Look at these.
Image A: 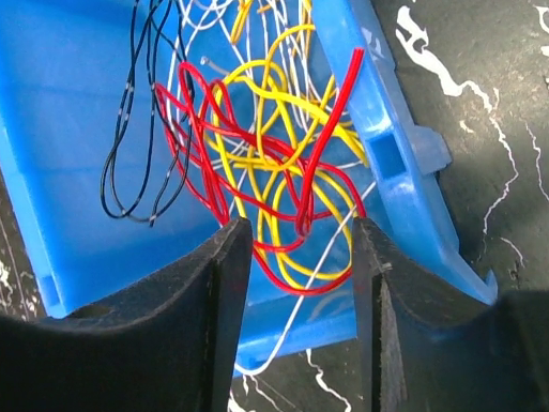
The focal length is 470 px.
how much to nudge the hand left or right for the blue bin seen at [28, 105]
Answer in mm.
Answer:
113 millimeters to the left
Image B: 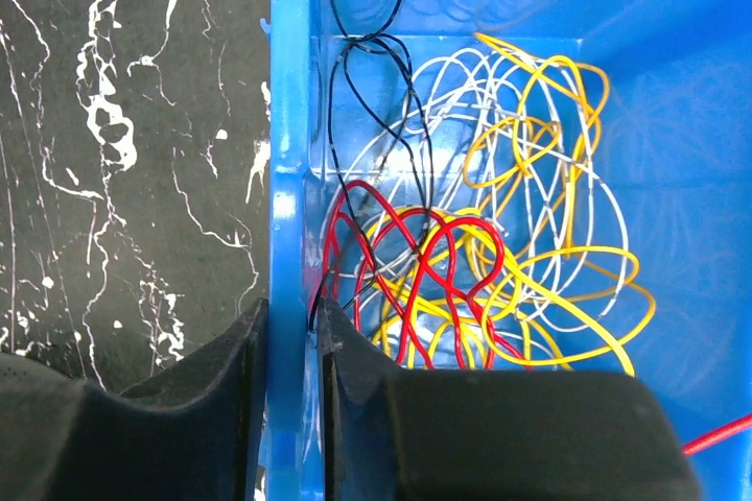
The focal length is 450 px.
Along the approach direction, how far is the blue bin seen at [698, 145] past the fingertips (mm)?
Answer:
roughly 44 millimeters
